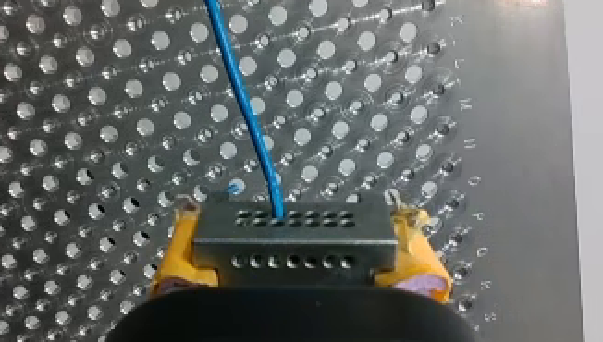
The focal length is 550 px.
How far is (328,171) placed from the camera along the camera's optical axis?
0.29 meters

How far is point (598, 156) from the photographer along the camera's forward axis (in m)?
0.29

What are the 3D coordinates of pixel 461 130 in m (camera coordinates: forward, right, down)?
(0.286, 0.082, -0.021)

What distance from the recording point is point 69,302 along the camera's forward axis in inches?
12.74

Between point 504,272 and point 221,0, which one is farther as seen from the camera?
point 504,272

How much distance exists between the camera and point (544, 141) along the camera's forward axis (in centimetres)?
28.6

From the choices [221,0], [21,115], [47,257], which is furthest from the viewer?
[47,257]

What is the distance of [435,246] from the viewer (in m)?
0.30

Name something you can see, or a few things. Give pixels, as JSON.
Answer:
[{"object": "grey connector", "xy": [291, 230]}, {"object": "blue cable", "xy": [243, 87]}]

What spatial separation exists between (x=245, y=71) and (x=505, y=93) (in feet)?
0.43

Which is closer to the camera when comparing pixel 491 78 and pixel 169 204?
pixel 491 78

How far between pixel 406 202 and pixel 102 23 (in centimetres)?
18.1

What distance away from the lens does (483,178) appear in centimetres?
29.2

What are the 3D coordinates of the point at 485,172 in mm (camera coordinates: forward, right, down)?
(291, 96, 1)

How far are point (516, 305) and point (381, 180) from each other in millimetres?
106

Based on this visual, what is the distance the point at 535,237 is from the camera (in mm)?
299

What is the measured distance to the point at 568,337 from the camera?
31.4 cm

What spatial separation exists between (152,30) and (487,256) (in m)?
0.21
